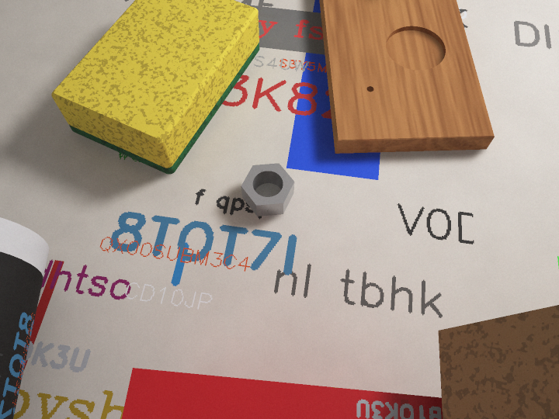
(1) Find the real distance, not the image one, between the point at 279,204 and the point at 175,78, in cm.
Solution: 9.3
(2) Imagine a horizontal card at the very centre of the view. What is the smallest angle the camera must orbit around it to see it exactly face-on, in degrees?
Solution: 27
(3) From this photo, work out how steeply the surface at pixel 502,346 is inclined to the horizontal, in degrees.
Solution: 59
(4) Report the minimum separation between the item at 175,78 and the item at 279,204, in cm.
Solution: 4.3
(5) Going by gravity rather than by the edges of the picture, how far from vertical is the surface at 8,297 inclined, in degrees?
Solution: 25
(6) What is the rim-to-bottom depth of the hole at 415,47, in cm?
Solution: 0.4
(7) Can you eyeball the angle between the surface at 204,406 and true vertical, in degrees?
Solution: 90
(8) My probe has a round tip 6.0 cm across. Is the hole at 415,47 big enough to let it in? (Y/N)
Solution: N
